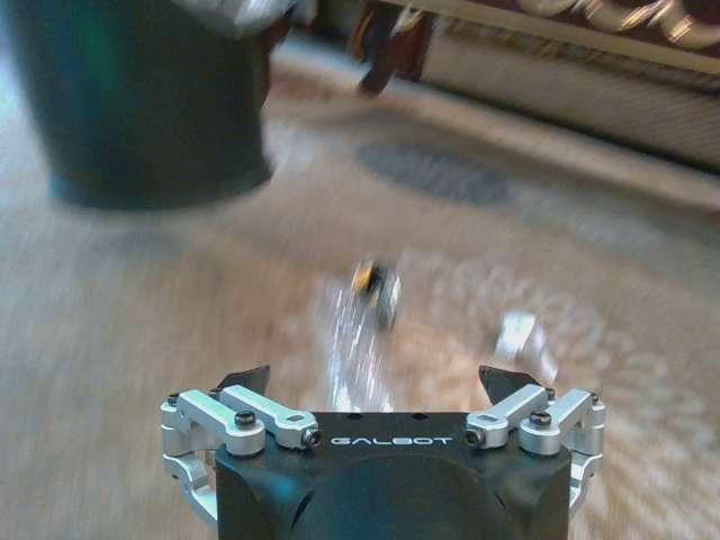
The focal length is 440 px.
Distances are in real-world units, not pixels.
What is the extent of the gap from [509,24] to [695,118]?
1272mm

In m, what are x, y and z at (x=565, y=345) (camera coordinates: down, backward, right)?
(0.086, -0.518, 0.249)

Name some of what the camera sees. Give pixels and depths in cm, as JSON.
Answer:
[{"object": "bottle", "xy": [362, 326], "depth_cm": 47.0}]

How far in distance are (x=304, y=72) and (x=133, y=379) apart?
1595 mm

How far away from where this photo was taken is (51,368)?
1.129 ft

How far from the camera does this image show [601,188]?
115.9 centimetres

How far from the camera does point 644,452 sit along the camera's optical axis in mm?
400

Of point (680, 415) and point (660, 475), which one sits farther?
point (680, 415)

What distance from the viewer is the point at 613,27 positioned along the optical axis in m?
0.680

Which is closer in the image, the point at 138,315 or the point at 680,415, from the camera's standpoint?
the point at 138,315

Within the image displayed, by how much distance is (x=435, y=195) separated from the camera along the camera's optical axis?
86.1 cm

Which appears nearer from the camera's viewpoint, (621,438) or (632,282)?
(621,438)

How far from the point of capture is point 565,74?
1.730 m

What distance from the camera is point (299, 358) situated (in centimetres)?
41.1

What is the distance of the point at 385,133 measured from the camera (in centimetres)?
118.3

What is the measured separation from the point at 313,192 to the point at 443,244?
0.770ft

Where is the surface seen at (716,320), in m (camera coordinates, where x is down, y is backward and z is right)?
(0.071, -0.658, 0.546)

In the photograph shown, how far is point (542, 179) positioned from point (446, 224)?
1.689ft
